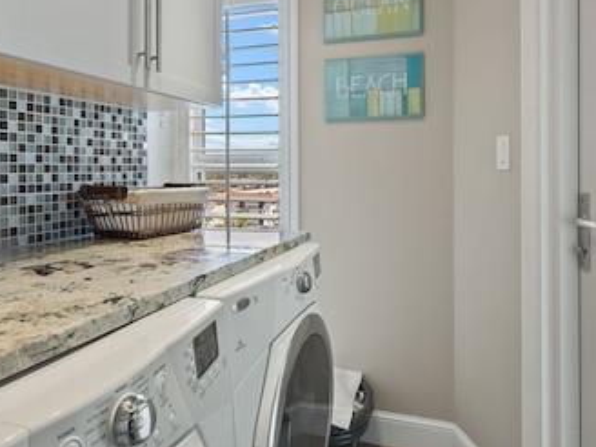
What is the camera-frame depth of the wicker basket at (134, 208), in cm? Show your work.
Opposite edges: (77, 198), (208, 198)
True size across the line of sight ~ 38.5 cm
Size in pixels = 208 - 77 = 131 px
Focal length ~ 530 px
Depth = focal length * true size / size in pixels = 530 * 38.5 / 131 = 155.8 cm
